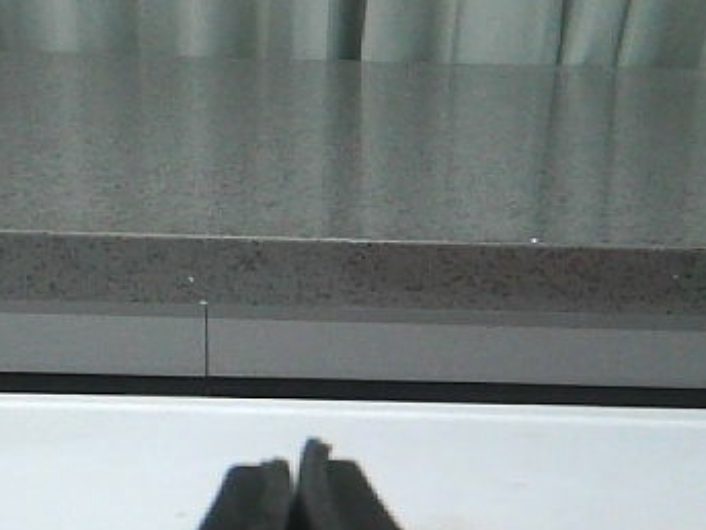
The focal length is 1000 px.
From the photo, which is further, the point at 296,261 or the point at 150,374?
the point at 150,374

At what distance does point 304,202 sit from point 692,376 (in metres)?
0.244

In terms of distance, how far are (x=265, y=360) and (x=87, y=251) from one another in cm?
11.7

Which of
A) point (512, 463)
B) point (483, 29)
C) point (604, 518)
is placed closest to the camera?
point (604, 518)

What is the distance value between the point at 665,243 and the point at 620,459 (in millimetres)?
118

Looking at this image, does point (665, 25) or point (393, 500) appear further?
point (665, 25)

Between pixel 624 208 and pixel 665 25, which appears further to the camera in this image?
pixel 665 25

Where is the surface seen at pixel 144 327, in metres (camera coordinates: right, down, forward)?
(-0.117, 0.035, 0.557)

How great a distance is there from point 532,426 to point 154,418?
20.5 cm

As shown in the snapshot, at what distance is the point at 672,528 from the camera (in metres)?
0.470

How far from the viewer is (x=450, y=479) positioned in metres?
0.499

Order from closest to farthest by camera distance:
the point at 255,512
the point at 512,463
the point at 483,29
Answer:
1. the point at 255,512
2. the point at 512,463
3. the point at 483,29

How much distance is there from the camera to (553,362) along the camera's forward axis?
57.9 cm

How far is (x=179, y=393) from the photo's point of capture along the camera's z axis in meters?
0.583

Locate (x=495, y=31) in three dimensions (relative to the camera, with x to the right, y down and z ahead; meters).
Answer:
(0.161, -0.264, 1.166)

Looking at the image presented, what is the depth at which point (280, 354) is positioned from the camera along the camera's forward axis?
568mm

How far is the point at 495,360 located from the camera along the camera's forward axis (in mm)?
577

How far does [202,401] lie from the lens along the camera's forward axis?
55.9 cm

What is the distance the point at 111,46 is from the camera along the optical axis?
1140 millimetres

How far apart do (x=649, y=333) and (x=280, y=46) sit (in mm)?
723

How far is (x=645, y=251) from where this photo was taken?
0.544m

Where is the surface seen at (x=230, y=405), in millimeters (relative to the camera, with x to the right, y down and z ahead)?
(-68, 78, 556)
